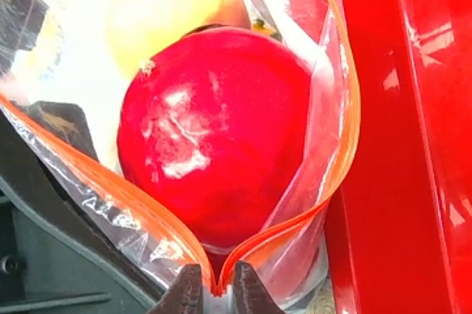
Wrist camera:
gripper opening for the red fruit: 6.0cm
